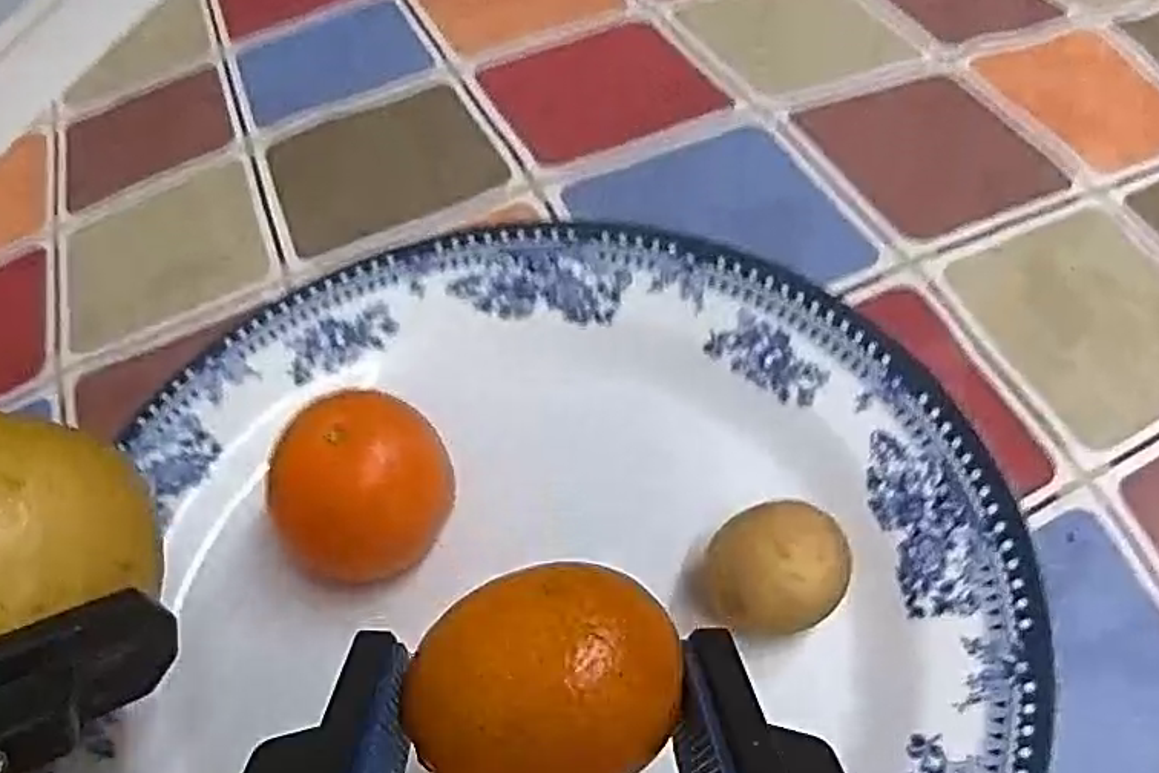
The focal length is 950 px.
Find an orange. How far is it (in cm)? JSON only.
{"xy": [546, 686], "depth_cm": 10.1}
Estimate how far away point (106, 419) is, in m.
0.24
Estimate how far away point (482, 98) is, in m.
0.30
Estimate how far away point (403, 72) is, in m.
0.32
